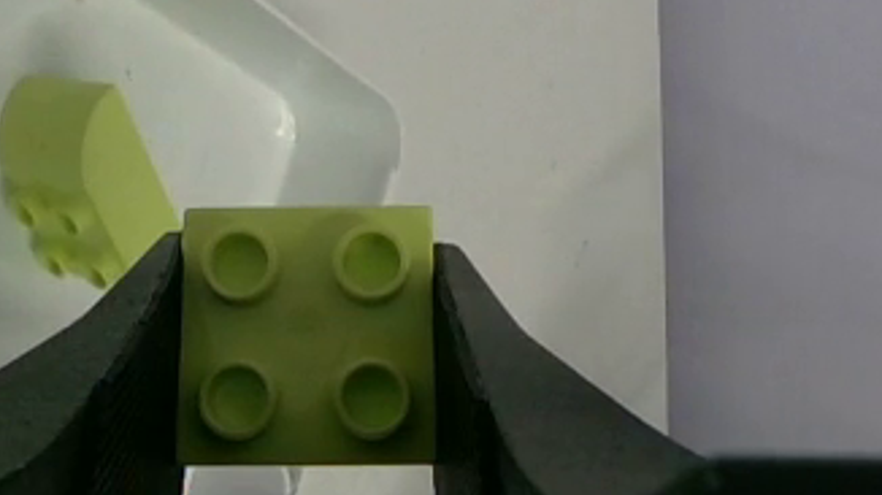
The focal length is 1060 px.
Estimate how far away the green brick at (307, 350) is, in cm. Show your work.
Physical span ≈ 3.0 cm
Endpoints: (307, 209), (307, 463)
Span in pixels = 463 - 209 = 254 px
Distance from the camera = focal length × physical span / span in pixels = 1060 × 3.0 / 254 = 12.5 cm
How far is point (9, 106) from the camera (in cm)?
24.8
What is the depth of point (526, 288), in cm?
50.2
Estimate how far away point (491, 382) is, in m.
0.095
